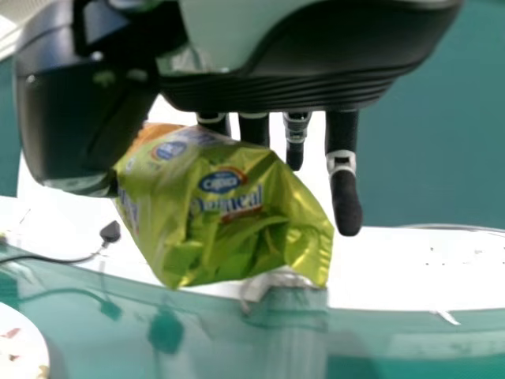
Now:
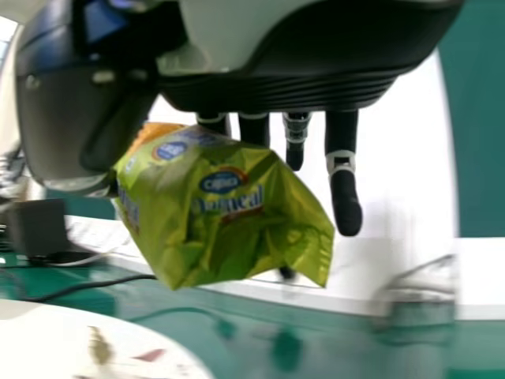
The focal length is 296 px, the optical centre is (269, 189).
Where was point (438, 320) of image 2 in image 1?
[316, 307]
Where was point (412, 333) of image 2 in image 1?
[285, 319]
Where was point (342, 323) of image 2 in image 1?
[220, 306]
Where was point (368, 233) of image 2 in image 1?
hidden
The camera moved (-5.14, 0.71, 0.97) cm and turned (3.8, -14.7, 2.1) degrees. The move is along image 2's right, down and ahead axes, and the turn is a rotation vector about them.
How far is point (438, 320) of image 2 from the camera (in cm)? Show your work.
In image 1: (316, 307)
Lens distortion: too large to triangulate
Depth by eye ≈ 29.7 cm
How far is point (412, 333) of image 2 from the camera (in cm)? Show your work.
In image 1: (285, 319)
Lens distortion: too large to triangulate
Depth by eye ≈ 27.1 cm
